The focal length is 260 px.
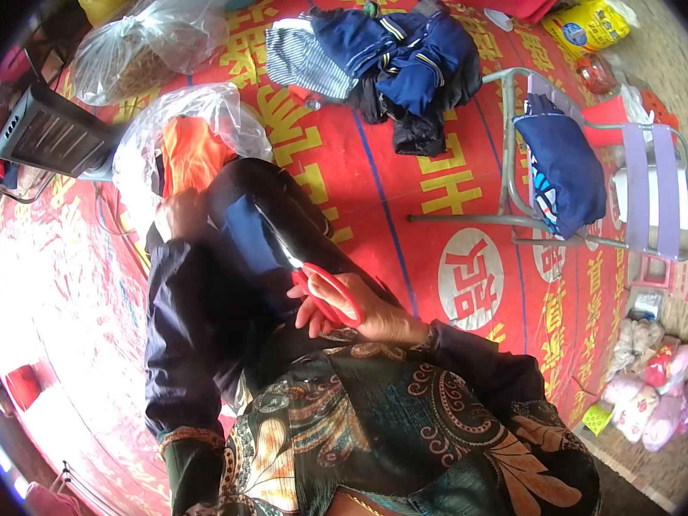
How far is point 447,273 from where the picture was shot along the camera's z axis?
90.9 cm

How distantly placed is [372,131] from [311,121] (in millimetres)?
208

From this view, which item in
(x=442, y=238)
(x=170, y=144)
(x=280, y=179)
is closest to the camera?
(x=280, y=179)

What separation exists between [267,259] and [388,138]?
67.8 cm

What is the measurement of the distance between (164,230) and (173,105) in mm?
505

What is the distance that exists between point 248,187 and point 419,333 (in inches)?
11.45

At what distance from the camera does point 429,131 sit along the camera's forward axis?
71.3 centimetres

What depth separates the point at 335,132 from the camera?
2.592ft

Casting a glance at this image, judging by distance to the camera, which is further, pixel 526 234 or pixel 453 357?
pixel 526 234

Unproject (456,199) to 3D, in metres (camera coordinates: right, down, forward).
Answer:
(0.408, -0.217, 0.883)

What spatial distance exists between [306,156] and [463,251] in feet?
2.118

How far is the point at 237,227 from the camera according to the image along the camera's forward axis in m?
0.314

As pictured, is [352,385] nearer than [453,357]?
Yes

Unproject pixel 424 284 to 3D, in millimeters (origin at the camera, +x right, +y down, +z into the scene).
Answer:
(283, 92, 894)

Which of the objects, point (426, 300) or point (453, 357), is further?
point (426, 300)

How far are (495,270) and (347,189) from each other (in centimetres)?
67.5

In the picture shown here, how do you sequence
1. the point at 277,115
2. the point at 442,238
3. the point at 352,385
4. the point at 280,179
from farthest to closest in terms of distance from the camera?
the point at 442,238, the point at 277,115, the point at 280,179, the point at 352,385

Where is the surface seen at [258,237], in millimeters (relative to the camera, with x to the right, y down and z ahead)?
(-104, -25, 308)

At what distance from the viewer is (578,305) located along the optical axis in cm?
115.3

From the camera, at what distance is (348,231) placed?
838mm

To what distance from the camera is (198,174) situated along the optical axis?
58.5 cm

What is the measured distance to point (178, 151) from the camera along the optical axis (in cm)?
57.8

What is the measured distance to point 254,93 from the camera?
727 mm
